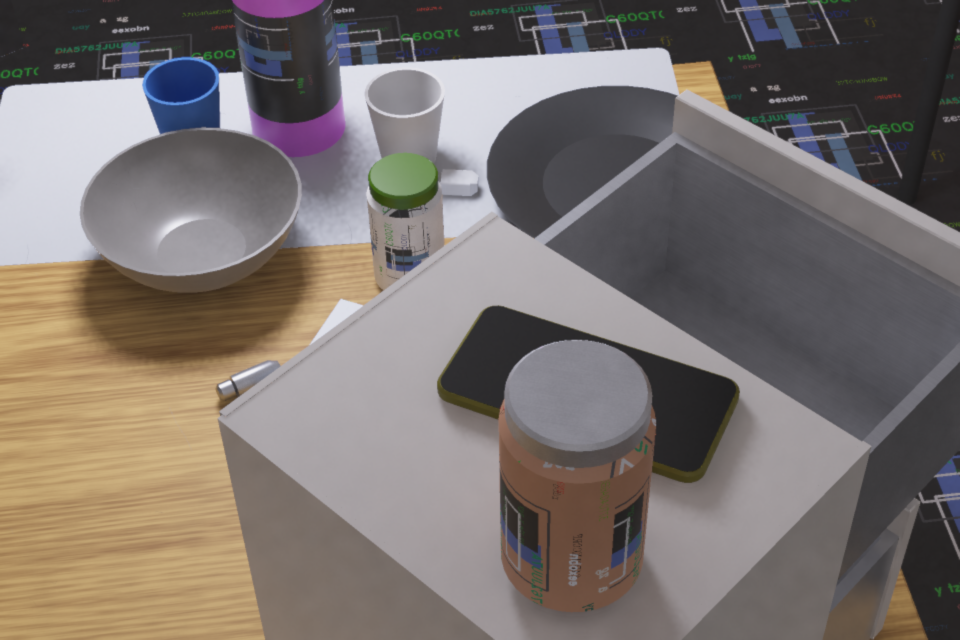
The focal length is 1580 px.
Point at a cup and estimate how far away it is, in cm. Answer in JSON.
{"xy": [406, 100], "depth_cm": 143.7}
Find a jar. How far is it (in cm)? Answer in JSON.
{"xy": [575, 474], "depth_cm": 66.3}
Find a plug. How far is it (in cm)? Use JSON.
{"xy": [458, 182], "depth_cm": 140.1}
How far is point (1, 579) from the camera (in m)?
1.135
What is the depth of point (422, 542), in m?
0.769
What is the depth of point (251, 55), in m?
1.382
